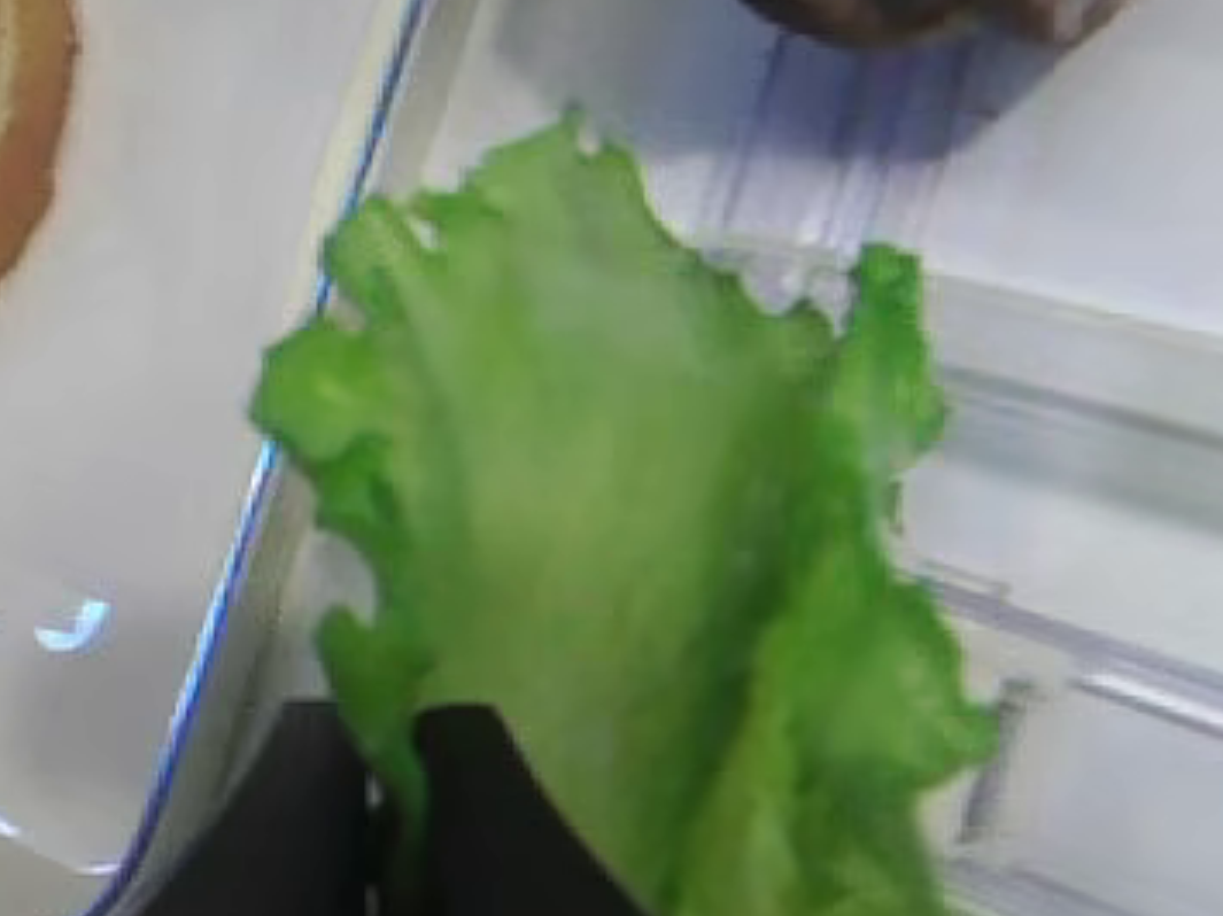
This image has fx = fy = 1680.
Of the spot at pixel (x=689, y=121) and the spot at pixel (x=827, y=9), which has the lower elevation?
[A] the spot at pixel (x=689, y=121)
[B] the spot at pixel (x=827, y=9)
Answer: A
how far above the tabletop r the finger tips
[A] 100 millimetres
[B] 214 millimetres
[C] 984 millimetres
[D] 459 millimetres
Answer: A
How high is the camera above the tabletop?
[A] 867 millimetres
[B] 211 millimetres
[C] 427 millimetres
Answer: B
